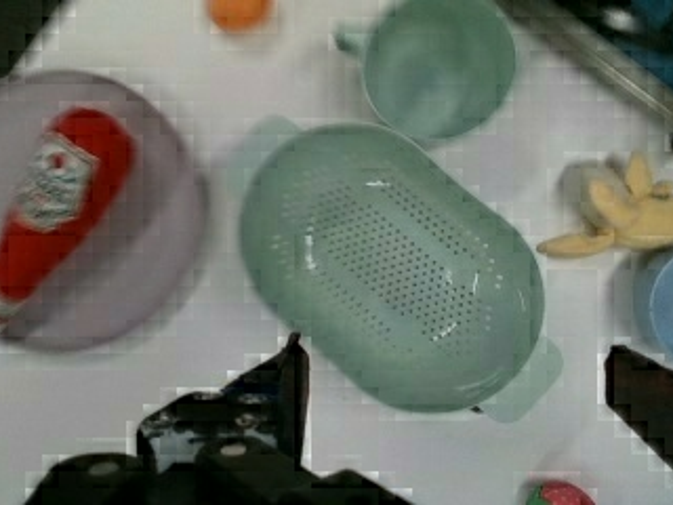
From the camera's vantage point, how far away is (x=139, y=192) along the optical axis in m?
0.565

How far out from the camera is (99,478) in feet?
0.307

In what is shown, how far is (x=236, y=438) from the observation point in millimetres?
105

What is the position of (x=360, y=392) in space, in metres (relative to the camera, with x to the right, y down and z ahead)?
(0.021, 0.124, 0.579)

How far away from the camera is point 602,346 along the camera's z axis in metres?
0.590

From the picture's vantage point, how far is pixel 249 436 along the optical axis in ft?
0.346

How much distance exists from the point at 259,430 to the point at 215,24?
522 mm

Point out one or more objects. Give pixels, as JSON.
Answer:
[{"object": "strainer", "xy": [390, 261]}]

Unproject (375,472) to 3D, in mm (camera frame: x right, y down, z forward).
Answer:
(35, 195, 581)

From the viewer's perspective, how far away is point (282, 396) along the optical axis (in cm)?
12.4

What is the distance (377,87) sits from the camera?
558 millimetres

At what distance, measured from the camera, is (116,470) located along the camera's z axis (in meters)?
0.095
